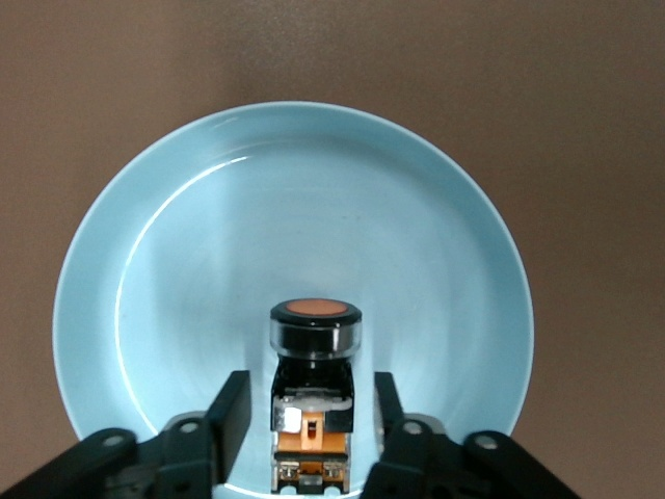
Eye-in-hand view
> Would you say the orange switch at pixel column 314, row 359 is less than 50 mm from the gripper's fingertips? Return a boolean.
true
